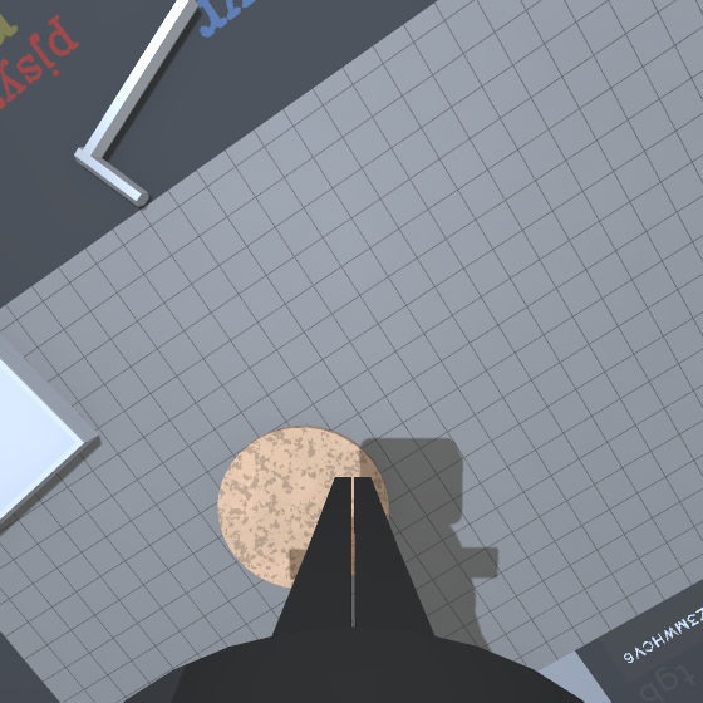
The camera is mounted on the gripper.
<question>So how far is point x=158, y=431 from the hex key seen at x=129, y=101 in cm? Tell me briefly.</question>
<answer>15.6 centimetres</answer>
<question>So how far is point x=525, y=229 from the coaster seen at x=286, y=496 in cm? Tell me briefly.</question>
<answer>17.8 centimetres</answer>
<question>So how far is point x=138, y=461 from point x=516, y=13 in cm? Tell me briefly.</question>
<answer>28.1 centimetres</answer>
